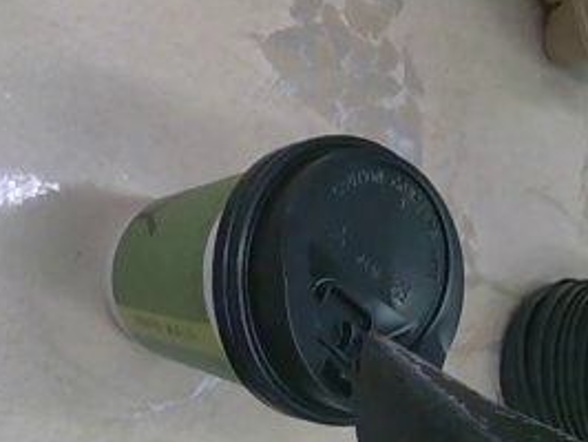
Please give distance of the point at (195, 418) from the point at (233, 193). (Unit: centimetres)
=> About 14.4 centimetres.
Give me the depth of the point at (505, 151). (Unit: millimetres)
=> About 482 millimetres.
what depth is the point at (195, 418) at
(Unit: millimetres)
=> About 359 millimetres.
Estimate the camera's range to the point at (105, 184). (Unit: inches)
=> About 13.3 inches.
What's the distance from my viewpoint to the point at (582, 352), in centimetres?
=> About 43.7 centimetres.
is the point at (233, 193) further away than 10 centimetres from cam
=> Yes.
